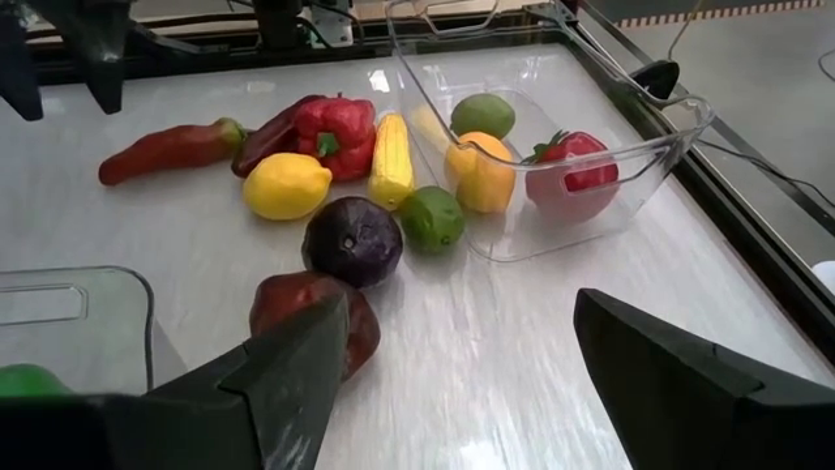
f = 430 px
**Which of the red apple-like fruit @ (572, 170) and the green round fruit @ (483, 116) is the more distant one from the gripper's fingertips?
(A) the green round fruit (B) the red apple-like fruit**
(A)

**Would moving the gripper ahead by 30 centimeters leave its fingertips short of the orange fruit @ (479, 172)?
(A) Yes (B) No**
(B)

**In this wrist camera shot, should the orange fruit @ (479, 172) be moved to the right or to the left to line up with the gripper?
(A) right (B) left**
(B)

